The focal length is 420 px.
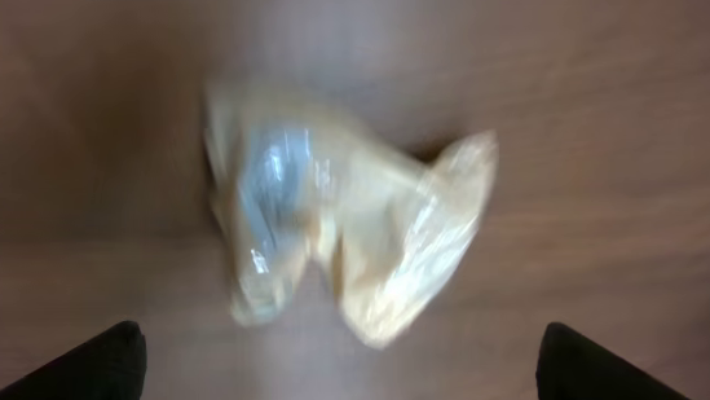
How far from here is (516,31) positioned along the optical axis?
0.30 meters

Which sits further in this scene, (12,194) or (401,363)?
(401,363)

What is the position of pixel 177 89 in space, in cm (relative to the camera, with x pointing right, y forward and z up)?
(-11.1, 25.7, 6.9)

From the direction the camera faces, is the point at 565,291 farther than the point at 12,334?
Yes

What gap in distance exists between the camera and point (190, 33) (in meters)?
0.25

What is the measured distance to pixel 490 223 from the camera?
333 mm

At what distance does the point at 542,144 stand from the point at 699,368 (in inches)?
12.24

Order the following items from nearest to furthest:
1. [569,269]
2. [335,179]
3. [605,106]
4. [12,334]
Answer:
[335,179] → [12,334] → [605,106] → [569,269]

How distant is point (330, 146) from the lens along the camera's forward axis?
0.24 m

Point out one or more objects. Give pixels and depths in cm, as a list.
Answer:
- packet (334, 228): 26.1 cm

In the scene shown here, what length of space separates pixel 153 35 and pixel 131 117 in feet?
0.17

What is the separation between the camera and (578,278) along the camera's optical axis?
1.209 ft

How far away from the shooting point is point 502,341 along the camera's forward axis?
0.37m

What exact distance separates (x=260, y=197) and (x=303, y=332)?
0.13 m

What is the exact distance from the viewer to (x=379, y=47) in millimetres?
278

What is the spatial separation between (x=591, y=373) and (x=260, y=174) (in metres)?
0.20

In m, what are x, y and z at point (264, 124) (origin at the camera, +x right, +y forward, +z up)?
(-0.054, 0.249, 0.045)

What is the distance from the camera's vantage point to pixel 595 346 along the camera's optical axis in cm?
7.8
